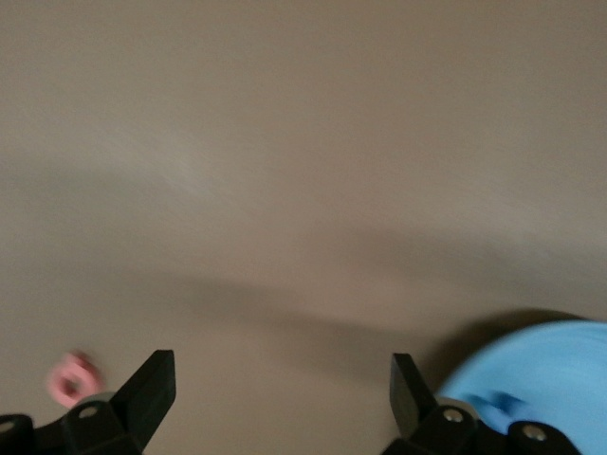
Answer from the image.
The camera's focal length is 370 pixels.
Pixel (570, 29) appears at a camera distance of 24.4 cm.
The range from the camera to pixel (337, 228) is 25.8 cm.
A string stretched from pixel (337, 228) to pixel (327, 107) would measure 8.4 cm.
The camera is separated from pixel (513, 384) by 25.3 cm.
Measured from the camera, pixel (193, 37) is 25.6 cm away.
A straight line from pixel (570, 29) to pixel (273, 316) would be 28.0 cm long.
The distance from the camera to pixel (273, 316) is 26.4 cm.
